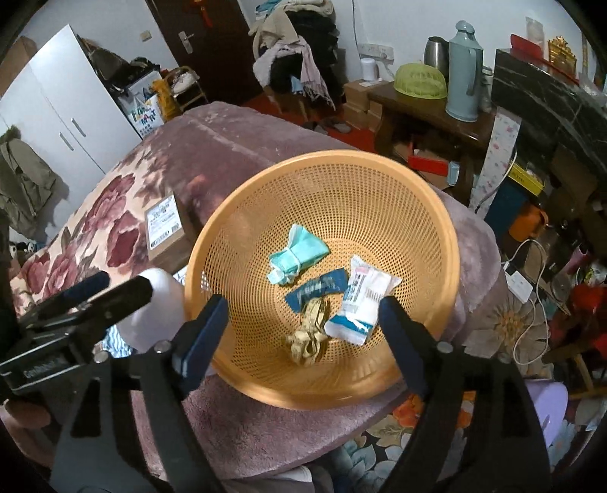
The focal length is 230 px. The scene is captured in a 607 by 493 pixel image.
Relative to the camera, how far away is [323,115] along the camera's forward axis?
1.489 metres

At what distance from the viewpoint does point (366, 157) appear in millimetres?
251

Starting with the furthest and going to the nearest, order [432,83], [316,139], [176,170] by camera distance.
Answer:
[432,83] > [176,170] > [316,139]

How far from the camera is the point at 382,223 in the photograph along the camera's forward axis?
0.276 m

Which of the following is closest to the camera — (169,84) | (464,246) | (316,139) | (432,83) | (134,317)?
(134,317)

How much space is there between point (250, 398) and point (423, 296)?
236 mm

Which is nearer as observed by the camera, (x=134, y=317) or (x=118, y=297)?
(x=118, y=297)

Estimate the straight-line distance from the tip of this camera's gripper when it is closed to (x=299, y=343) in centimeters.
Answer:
12.6

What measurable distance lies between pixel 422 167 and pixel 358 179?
0.865 metres

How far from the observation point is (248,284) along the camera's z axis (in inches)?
11.99

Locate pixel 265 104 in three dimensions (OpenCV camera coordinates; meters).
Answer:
(-0.326, -1.329, 1.961)

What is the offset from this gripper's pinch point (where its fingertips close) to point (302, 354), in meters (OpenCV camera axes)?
(0.002, 0.085, 0.104)

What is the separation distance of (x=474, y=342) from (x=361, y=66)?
157.5 cm

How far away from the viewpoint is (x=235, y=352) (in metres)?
0.211

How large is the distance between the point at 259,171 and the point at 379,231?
0.284 m

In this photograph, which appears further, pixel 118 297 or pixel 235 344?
pixel 235 344

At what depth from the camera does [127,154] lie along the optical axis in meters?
0.966

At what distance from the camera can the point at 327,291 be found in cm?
27.8

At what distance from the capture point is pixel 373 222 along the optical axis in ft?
0.950

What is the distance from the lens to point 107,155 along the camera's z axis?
3.998 ft

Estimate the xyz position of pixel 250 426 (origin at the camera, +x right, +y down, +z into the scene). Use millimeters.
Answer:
(-61, 232, 222)

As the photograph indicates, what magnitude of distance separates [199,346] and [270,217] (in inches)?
9.95

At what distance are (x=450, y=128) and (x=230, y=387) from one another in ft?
2.938

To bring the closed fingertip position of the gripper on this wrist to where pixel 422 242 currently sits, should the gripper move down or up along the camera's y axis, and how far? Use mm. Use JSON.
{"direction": "up", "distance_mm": 36}

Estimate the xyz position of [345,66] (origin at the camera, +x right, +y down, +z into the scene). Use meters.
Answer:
(0.331, -1.273, 1.320)

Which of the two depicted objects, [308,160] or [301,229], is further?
[301,229]

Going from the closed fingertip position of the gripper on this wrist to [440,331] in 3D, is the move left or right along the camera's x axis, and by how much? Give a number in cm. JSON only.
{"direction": "right", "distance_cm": 9.8}
